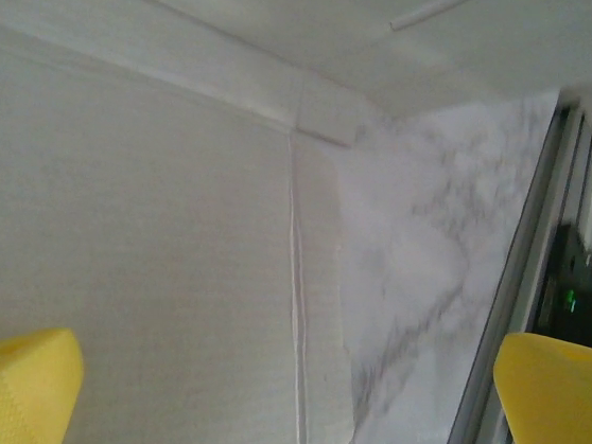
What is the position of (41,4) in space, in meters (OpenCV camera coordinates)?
(-0.071, -0.061, 0.113)

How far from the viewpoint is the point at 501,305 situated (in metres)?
0.26

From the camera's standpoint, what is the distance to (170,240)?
124 mm

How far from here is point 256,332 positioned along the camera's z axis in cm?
13.7

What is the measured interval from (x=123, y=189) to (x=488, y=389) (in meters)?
0.22

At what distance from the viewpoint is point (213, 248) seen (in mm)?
133

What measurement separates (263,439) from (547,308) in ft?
0.81

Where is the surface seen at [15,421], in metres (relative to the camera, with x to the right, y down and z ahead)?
(-0.050, 0.036, 0.072)

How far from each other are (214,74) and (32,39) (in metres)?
0.06

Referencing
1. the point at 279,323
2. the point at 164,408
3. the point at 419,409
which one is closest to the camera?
the point at 164,408

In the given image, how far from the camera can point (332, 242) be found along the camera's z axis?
170mm

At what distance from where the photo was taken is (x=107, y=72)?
122 mm

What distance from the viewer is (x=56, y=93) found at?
0.364ft

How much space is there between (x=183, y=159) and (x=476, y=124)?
228 mm

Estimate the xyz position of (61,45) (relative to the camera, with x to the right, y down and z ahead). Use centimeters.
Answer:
(-6.6, -5.0, 11.4)

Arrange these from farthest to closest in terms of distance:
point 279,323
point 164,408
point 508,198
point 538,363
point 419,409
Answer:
point 508,198 > point 419,409 > point 279,323 > point 164,408 > point 538,363

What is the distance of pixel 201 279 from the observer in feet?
0.42

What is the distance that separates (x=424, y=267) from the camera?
21.0 cm

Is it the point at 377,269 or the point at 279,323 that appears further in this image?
the point at 377,269

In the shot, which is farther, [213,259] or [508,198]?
[508,198]

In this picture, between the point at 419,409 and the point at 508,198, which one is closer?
the point at 419,409

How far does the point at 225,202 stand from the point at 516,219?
0.794ft

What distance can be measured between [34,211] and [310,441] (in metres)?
0.11
